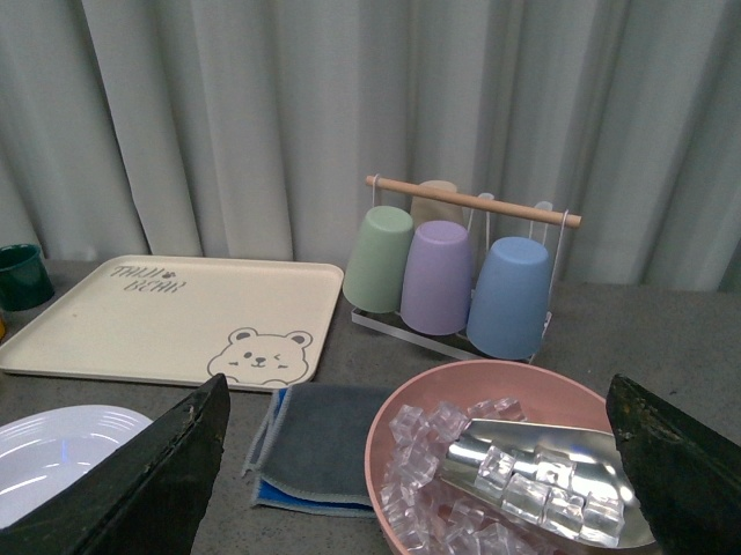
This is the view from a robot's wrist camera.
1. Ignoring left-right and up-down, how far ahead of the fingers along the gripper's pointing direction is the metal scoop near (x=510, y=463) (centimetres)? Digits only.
13.8
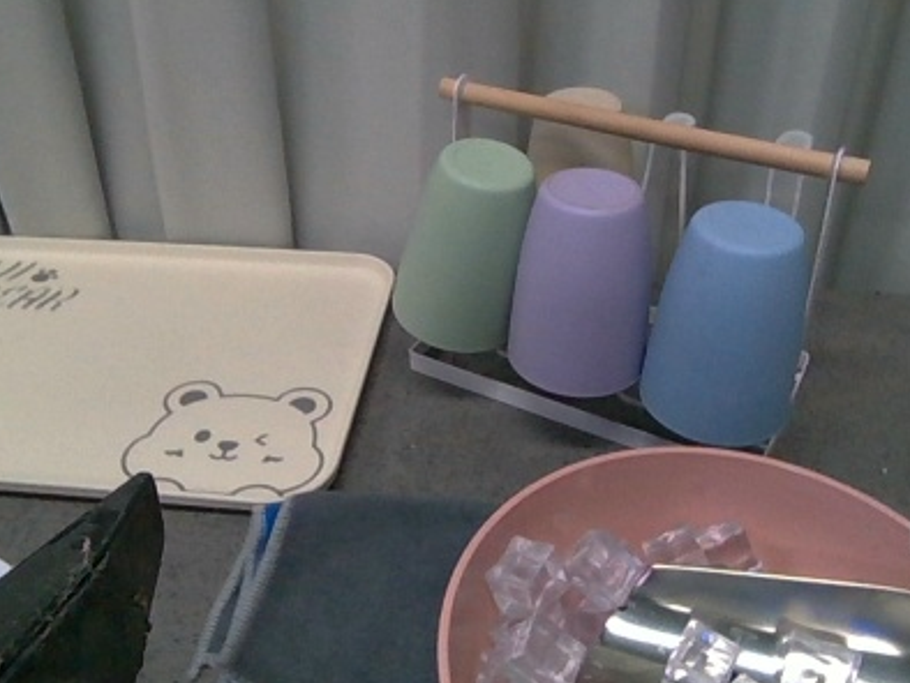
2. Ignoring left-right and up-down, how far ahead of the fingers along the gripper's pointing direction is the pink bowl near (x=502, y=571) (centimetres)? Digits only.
17.7
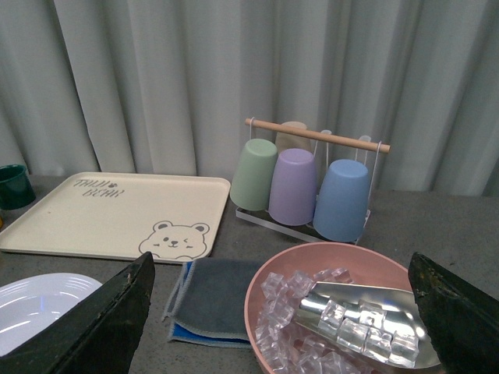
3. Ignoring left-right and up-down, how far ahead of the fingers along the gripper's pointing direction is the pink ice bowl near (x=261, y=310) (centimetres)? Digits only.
15.2
